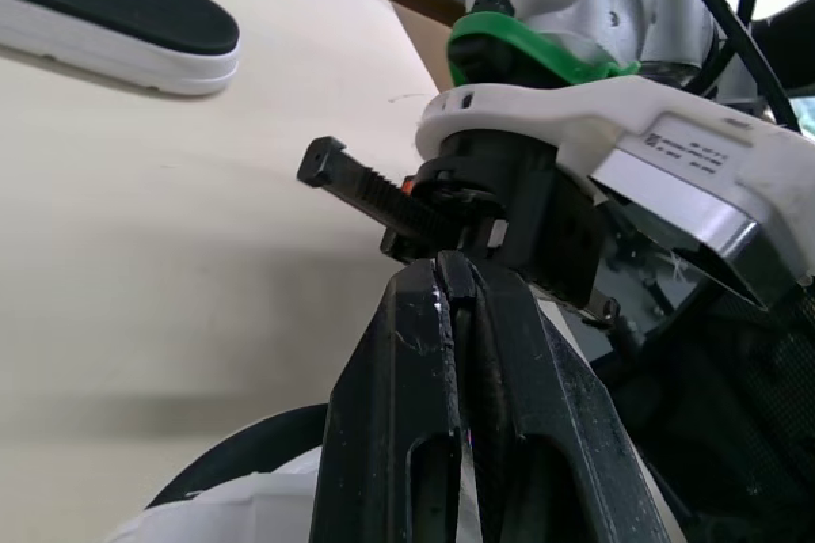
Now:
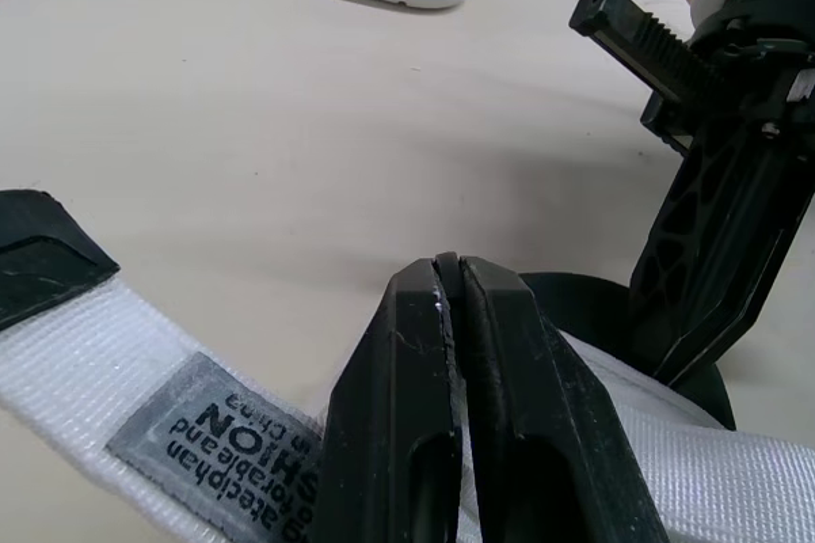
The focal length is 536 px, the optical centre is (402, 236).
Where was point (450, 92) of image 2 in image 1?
[206, 191]
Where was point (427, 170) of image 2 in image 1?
[176, 285]
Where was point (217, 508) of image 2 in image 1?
out of view
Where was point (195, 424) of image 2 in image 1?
out of view
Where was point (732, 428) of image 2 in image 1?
hidden
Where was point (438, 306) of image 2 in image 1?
on the gripper
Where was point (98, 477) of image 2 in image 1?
out of view
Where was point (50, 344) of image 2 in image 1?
out of view
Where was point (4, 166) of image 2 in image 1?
out of view
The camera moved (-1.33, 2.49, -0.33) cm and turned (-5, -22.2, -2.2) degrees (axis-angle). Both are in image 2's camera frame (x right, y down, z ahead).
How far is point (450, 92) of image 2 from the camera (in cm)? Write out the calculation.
Match in image 1: (206, 191)
Lens distortion: small
With the camera's turn undone = (206, 191) rotated by (5, 22.2, 2.2) degrees = (424, 144)
Disparity in y = 144 - 92 = 52 px
Pixels from centre = 144 - 236 = -92 px
Depth = (focal length * move down - pixels from centre * move ahead) / disparity = (536 * 2.49 - (-92) * (-0.33)) / 52 = (1334.64 - 30.36) / 52 = 1304.28 / 52 = 25.1 cm
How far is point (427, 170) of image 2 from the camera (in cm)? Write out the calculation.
Match in image 1: (176, 285)
Lens distortion: small
With the camera's turn undone = (176, 285) rotated by (5, 22.2, 2.2) degrees = (396, 231)
Disparity in y = 231 - 170 = 61 px
Pixels from centre = 231 - 236 = -5 px
Depth = (focal length * move down - pixels from centre * move ahead) / disparity = (536 * 2.49 - (-5) * (-0.33)) / 61 = (1334.64 - 1.65) / 61 = 1332.99 / 61 = 21.9 cm
